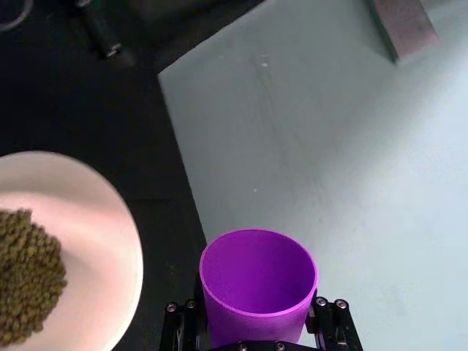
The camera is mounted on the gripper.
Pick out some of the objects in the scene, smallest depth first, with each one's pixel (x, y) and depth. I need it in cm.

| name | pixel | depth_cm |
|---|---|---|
| white bowl | [97, 233] | 23.9 |
| brown rectangular block | [406, 26] | 67.4 |

